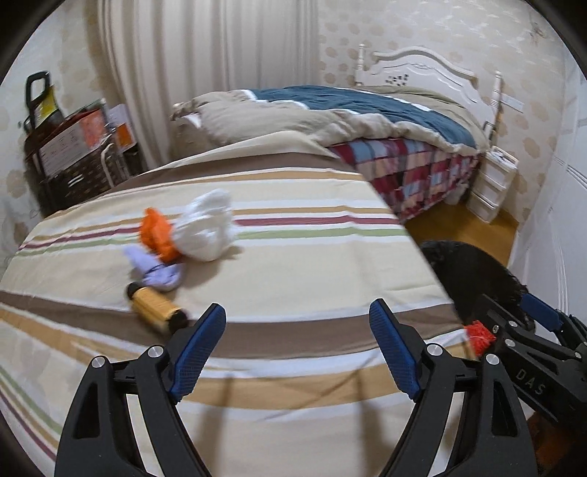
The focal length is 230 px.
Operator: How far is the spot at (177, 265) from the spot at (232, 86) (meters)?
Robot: 1.978
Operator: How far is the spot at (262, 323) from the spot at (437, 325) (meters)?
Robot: 0.140
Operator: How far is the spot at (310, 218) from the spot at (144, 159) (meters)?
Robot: 1.889
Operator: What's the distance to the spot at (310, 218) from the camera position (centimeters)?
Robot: 25.1
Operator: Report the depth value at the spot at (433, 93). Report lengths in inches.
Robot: 51.3
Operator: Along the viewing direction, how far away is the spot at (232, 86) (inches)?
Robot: 60.0
